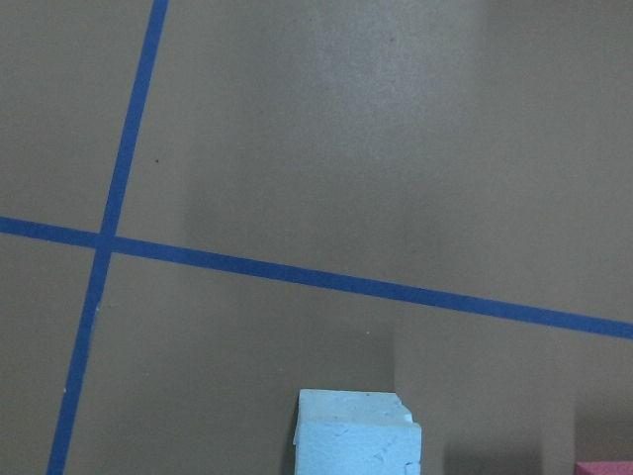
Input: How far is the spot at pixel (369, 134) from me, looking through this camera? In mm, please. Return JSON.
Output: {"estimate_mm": 292}
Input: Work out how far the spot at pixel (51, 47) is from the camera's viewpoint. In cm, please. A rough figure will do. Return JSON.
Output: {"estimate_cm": 29}
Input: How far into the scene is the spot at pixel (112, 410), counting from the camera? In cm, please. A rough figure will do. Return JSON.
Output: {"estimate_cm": 27}
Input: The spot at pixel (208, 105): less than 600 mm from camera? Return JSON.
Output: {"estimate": true}
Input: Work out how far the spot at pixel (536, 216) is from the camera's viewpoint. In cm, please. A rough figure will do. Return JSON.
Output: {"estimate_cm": 29}
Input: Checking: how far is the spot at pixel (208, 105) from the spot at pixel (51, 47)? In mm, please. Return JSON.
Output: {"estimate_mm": 108}
